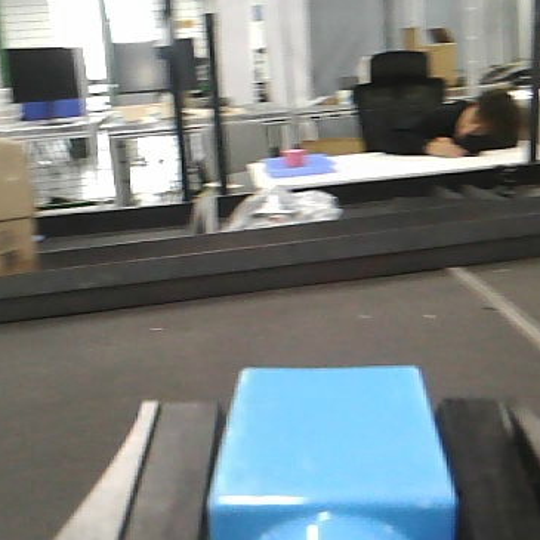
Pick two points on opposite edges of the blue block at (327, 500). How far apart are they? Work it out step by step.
Physical size ≈ 2.7 cm
Edge pixels: (209, 500), (454, 500)
Apparent size = 454 - 209 = 245 px
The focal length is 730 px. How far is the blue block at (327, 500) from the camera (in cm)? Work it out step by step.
Depth = focal length × physical size / apparent size = 730 × 2.7 / 245 = 8.0 cm
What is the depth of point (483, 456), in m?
0.095
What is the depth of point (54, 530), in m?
0.628
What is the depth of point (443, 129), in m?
2.622
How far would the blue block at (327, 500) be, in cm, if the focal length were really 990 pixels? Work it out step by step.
Depth = focal length × physical size / apparent size = 990 × 2.7 / 245 = 10.9 cm
